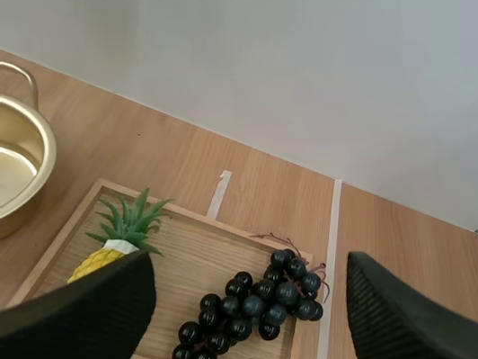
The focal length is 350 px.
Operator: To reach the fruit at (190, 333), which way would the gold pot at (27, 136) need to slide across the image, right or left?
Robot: Right.
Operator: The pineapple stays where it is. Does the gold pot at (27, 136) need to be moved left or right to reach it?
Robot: Right.
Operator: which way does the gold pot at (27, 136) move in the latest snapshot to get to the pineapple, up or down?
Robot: Down.
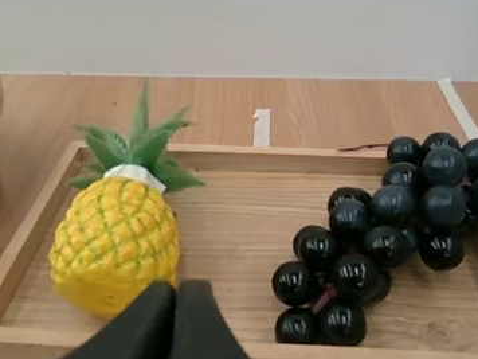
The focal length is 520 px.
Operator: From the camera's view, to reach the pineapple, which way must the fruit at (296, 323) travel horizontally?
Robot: Left.
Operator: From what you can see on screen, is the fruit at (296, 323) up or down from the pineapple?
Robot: Down.
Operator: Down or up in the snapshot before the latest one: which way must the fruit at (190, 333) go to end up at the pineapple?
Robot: Up.
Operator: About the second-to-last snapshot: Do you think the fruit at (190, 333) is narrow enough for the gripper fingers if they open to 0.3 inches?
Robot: Nope.
